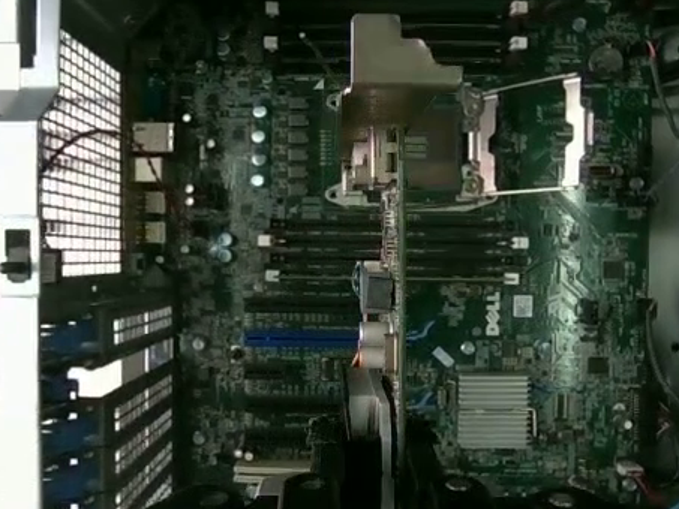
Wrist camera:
Prompt: Q: distance between the bent silver metal bracket located at 393,89 and the spot at pixel 287,3?
Response: They're about 27.2 cm apart.

Prompt: How far apart, point to point, are the spot at pixel 149,139 and the spot at pixel 508,127?
Response: The distance is about 21.0 cm.

Prompt: How far apart, point to point, are the spot at pixel 615,376 and the spot at pixel 243,336?
Response: Around 22.6 cm, point to point.

